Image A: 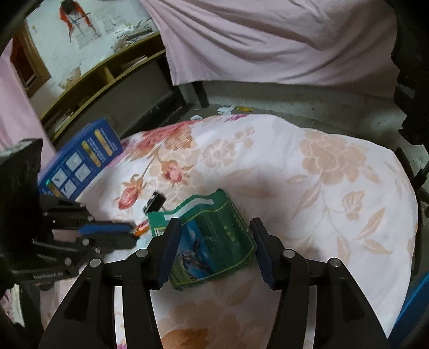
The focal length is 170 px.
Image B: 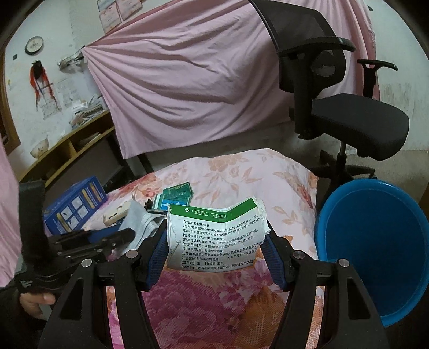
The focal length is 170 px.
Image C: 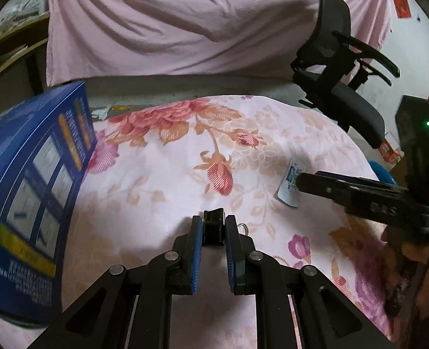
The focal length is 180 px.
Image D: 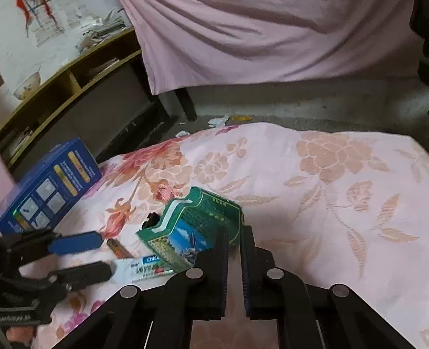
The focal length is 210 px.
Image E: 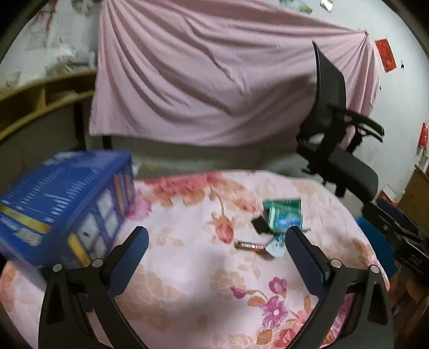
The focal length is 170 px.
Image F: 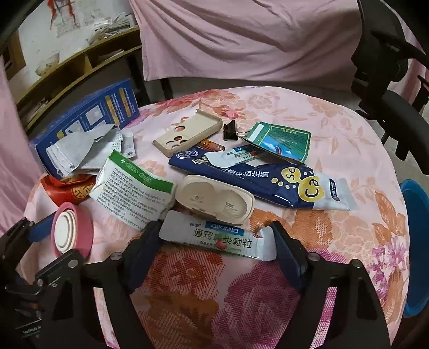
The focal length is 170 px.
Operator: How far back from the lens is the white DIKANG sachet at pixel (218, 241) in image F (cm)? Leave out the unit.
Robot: 10.1
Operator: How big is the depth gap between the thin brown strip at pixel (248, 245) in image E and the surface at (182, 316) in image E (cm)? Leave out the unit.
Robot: 8.0
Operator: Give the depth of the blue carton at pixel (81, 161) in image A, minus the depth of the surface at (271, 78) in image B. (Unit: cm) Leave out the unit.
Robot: -53.7
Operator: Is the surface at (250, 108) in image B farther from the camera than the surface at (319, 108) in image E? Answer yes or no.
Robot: yes
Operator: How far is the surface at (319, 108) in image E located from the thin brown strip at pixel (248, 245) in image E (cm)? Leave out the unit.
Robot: 62.3
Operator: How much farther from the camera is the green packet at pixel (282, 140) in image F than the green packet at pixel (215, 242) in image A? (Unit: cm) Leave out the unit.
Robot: 4.4
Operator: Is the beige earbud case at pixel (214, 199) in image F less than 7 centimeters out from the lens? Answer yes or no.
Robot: no
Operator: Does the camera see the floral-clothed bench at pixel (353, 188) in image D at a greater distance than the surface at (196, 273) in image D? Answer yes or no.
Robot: yes
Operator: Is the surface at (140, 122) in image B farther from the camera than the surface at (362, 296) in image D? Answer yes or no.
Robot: yes
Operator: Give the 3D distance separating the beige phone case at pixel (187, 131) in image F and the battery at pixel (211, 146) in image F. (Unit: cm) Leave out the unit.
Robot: 3.9
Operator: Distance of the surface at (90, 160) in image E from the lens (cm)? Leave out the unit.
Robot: 15.5
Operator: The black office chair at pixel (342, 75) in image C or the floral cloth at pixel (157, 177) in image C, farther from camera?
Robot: black office chair
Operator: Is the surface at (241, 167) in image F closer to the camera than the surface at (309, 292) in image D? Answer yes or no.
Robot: no
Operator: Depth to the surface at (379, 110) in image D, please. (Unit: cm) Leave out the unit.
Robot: 70.0
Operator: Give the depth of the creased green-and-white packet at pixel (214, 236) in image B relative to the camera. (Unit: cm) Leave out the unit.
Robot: 10.5
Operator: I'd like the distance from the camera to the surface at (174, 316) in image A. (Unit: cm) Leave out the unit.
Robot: 8.5
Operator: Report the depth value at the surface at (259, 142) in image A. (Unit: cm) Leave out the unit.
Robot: 15.0
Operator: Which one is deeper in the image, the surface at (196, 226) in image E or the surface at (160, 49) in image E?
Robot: surface at (160, 49) in image E
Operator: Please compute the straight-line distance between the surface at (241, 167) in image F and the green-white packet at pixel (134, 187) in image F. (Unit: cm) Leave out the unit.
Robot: 9.2
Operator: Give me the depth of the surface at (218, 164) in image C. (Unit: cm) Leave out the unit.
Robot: 16.4
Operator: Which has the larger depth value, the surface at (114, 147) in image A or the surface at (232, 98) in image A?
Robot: surface at (232, 98) in image A
